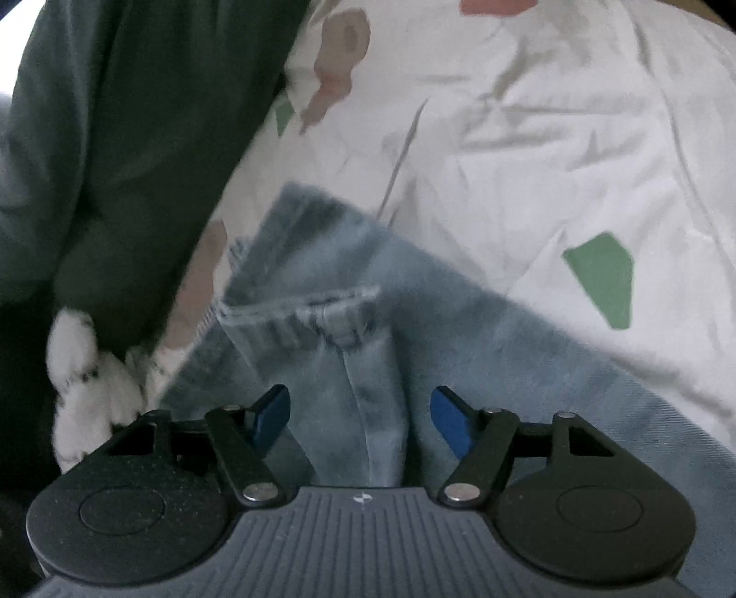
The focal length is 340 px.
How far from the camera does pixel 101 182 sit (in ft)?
1.066

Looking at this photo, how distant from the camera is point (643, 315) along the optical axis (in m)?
0.152

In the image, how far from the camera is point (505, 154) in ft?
0.705

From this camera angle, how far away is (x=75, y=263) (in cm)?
36.3

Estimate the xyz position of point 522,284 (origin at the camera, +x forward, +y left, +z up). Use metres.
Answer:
(0.195, -0.094, 0.019)

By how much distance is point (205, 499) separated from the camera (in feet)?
0.176

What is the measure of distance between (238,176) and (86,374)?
1.164 feet

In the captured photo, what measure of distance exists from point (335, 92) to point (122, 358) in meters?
0.537

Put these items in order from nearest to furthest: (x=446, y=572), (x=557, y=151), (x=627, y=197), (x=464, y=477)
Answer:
(x=446, y=572), (x=464, y=477), (x=627, y=197), (x=557, y=151)

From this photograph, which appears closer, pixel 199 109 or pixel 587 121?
pixel 587 121

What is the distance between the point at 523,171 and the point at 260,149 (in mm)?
320

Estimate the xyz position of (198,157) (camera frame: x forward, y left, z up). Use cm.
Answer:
(37.1, 22.0, 20.4)

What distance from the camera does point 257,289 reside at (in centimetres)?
20.2

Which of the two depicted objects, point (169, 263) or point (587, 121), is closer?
point (587, 121)

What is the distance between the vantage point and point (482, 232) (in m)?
0.213

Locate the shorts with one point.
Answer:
(359, 331)

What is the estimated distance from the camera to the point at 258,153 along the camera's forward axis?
15.05 inches

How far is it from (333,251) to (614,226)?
0.177 m

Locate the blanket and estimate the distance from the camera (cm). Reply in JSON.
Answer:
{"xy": [115, 161], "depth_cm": 31.7}
